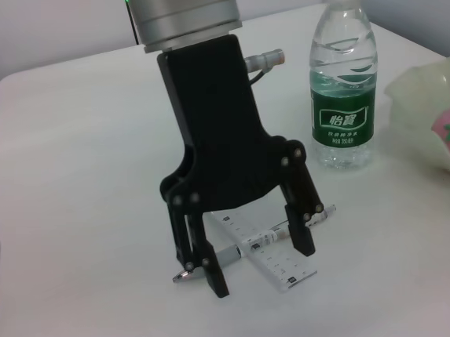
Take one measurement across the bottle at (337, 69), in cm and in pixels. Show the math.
True size ≈ 5.7 cm
Edges: (310, 69), (376, 69)
Size in pixels = 376 - 310 = 66 px
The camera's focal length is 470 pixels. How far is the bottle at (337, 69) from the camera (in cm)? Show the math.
Depth = focal length * true size / size in pixels = 470 * 5.7 / 66 = 40.6 cm
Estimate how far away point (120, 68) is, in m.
0.754
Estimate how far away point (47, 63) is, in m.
0.809
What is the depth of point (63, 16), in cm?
78.1
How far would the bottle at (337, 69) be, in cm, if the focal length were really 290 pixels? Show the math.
Depth = focal length * true size / size in pixels = 290 * 5.7 / 66 = 25.0 cm
